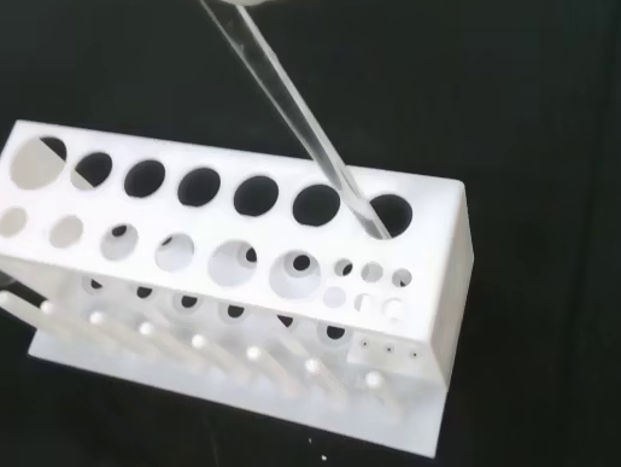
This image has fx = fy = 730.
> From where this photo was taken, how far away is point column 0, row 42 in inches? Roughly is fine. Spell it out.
Twenty-one inches.
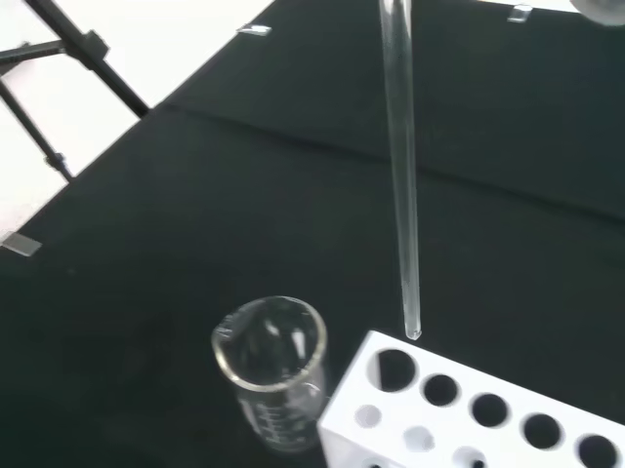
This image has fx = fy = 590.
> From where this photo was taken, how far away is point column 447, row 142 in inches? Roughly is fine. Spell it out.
Twenty-five inches.
